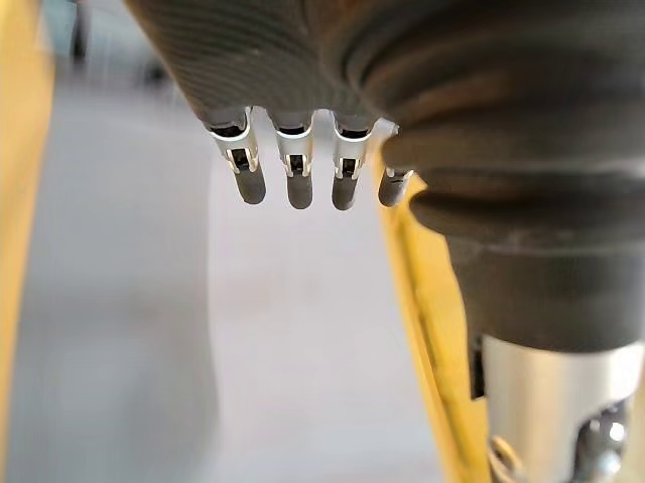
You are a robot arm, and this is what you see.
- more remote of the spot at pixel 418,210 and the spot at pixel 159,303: the spot at pixel 159,303
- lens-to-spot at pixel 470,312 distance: 7.1 centimeters
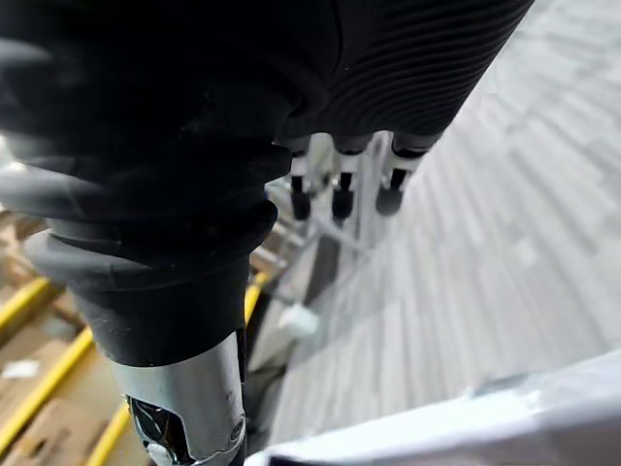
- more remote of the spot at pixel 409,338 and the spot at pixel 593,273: the spot at pixel 409,338
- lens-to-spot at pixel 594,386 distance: 12.5 centimeters
